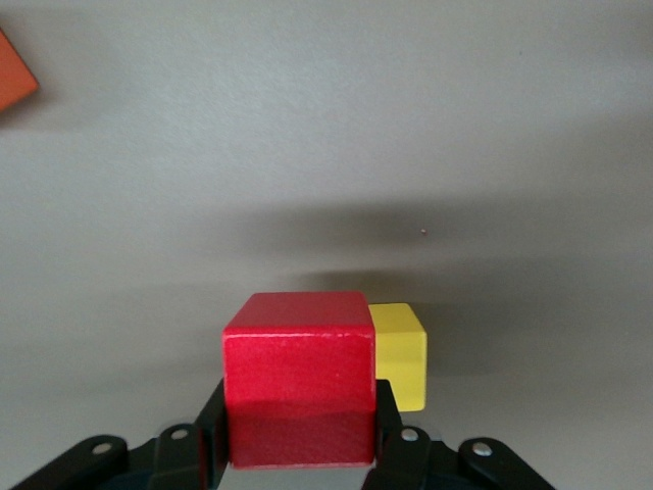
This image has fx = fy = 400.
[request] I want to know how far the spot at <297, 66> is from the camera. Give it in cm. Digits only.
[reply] 22.3
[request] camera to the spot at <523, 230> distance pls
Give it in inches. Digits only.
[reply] 9.8
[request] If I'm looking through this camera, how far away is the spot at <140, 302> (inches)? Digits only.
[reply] 9.9
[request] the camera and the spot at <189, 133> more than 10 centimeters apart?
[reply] Yes.
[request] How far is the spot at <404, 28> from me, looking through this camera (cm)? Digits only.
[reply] 22.0
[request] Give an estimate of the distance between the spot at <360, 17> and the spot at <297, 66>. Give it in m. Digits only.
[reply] 0.044
